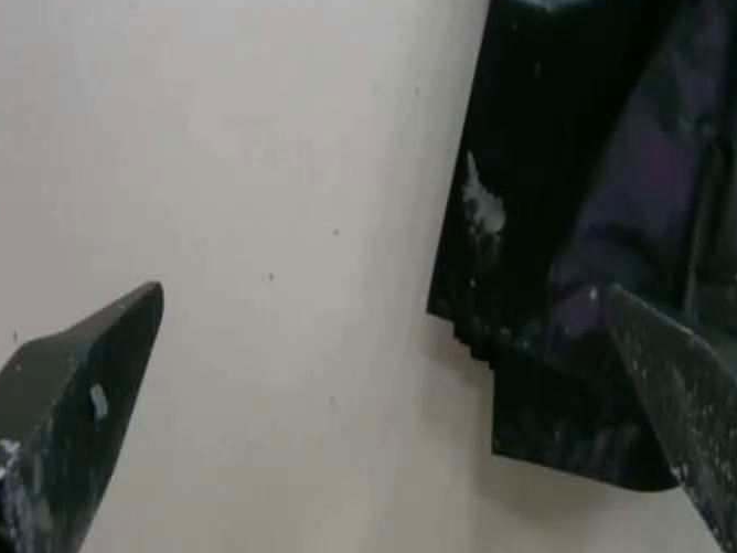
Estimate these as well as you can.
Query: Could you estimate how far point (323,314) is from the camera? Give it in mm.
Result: around 550 mm
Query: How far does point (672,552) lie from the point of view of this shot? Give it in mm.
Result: around 621 mm
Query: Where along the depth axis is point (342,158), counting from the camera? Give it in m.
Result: around 0.526 m
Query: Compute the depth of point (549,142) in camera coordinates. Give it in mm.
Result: around 444 mm
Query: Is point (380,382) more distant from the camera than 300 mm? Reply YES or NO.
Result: YES
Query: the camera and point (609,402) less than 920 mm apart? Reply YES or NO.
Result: YES
